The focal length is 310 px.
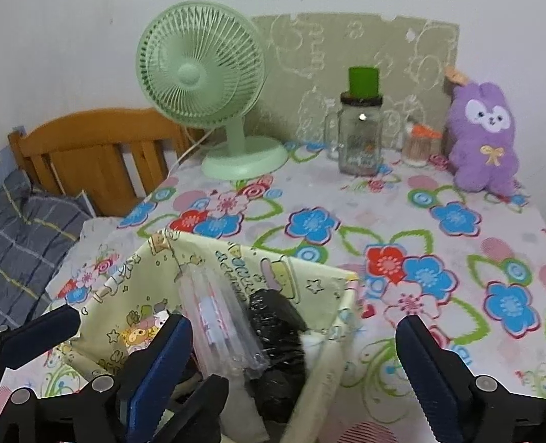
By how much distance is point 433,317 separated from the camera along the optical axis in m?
0.288

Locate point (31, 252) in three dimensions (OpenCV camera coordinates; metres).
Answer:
(-0.747, 0.082, 0.753)

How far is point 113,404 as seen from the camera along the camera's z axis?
0.227 feet

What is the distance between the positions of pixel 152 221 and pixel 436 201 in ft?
1.520

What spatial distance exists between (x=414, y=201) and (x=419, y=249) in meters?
0.115

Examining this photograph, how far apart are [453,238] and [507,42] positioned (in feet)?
1.396

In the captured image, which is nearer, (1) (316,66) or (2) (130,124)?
(1) (316,66)

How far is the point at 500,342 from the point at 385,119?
1.598 feet

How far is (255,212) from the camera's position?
48.0 centimetres

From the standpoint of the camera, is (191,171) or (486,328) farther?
(191,171)

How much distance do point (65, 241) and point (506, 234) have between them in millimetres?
1061

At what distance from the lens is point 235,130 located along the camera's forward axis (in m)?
0.582

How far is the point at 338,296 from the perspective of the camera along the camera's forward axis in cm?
23.9

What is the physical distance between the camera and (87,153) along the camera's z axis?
85.8 centimetres

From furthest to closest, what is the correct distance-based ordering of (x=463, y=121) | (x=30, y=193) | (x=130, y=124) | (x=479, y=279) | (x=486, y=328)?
(x=30, y=193), (x=130, y=124), (x=463, y=121), (x=479, y=279), (x=486, y=328)

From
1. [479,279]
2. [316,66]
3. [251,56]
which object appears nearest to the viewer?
[479,279]

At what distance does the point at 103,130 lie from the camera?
78.3cm

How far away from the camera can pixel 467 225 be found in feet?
1.308

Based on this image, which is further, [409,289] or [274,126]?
[274,126]

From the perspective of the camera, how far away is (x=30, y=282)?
2.310 feet

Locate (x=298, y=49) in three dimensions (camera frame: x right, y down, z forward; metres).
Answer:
(0.046, -0.349, 0.565)

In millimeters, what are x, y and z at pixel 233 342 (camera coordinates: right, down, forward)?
(-28, 82, 202)

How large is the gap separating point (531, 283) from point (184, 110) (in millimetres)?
564
